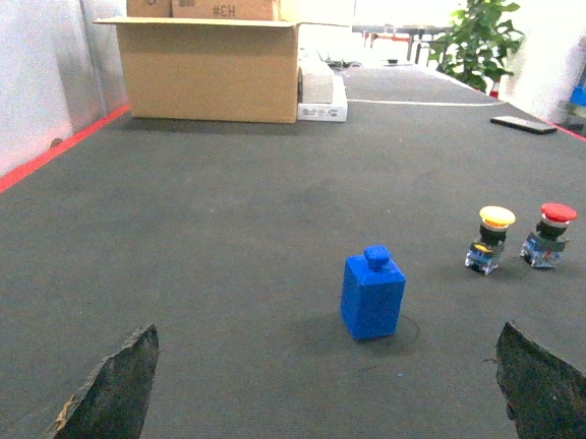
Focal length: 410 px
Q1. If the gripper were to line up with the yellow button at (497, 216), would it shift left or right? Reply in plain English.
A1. For alignment with the yellow button at (497, 216), the direction of travel is right.

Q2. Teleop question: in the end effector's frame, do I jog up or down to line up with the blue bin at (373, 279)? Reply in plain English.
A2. To aim directly at the blue bin at (373, 279), the end effector must shift, in its own frame, down.

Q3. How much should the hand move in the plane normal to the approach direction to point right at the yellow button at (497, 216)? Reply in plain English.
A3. Aligning the claw with the yellow button at (497, 216) in the gripper frame takes 23.4 centimetres to the right and 13.7 centimetres down.

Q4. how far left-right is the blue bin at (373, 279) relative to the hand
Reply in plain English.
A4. The off-center distance of the blue bin at (373, 279) from the gripper centerline is 6.9 centimetres to the right.

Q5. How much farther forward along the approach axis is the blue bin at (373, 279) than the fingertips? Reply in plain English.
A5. The gripper's remaining advance to be level with the blue bin at (373, 279) is 23.7 centimetres.

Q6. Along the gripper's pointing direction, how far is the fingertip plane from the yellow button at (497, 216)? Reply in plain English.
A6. Along the tool axis, the yellow button at (497, 216) sits beyond the tool tip by 35.5 centimetres.

